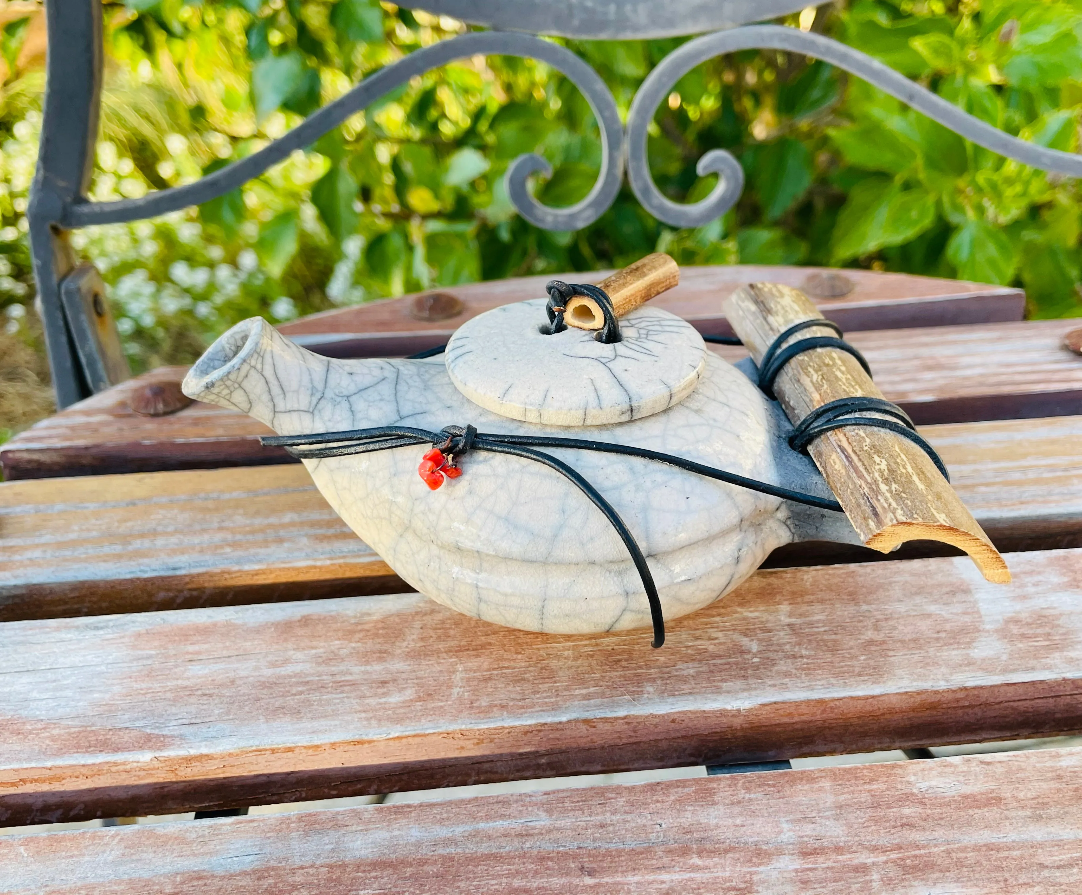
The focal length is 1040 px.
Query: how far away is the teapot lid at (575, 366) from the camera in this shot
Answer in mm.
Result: approx. 272 mm
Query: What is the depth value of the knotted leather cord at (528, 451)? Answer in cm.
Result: approx. 26.6 cm
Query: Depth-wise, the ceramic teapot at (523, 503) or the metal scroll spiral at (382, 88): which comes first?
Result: the ceramic teapot
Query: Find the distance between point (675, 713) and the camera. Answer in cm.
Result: approx. 27.9 cm
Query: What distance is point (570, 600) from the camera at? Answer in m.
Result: approx. 0.264 m
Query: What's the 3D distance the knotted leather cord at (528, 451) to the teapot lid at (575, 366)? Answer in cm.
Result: approx. 2.6 cm
